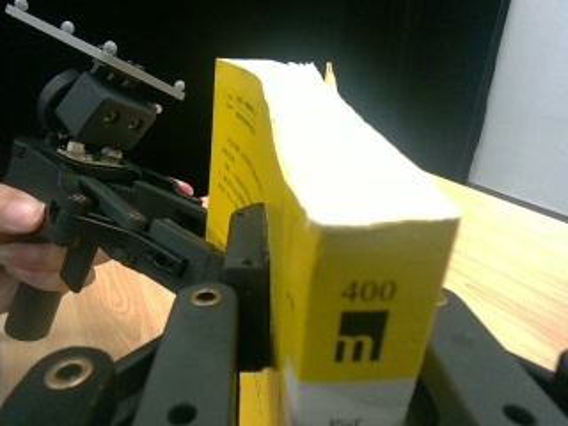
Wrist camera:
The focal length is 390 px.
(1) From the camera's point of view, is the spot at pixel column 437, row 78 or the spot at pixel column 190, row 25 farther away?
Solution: The spot at pixel column 437, row 78.
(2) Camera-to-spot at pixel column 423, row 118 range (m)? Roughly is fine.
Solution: Depth: 1.52 metres.
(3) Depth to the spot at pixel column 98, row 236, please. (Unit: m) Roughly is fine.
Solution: The spot at pixel column 98, row 236 sits about 0.15 metres away.
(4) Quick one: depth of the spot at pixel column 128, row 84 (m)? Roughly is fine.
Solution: I'd estimate 0.21 metres.
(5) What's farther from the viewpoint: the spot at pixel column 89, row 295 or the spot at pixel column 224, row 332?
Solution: the spot at pixel column 89, row 295
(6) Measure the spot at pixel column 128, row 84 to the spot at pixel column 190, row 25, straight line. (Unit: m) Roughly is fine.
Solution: It's about 1.07 metres.
